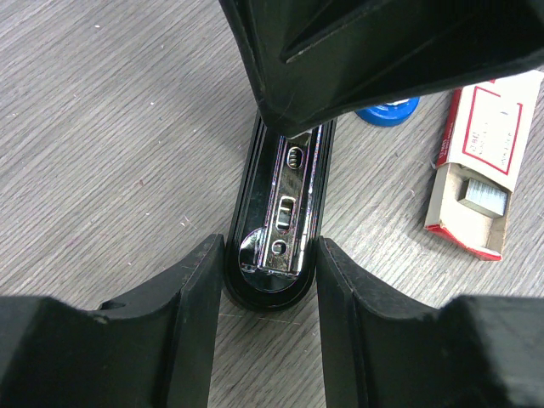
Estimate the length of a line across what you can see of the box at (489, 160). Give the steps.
Physical size ≈ 3.8 cm
Edge pixels: (441, 149), (519, 167)
Size in the image = sqrt((519 - 441)^2 + (167 - 149)^2) = 80 px
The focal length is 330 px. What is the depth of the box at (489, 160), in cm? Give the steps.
Distance from the camera = focal length * physical size / size in the image = 330 * 3.8 / 80 = 15.7 cm
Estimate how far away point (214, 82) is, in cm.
17.1
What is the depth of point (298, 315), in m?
0.150
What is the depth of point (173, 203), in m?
0.157
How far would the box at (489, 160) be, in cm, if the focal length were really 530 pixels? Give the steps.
Distance from the camera = focal length * physical size / size in the image = 530 * 3.8 / 80 = 25.2 cm
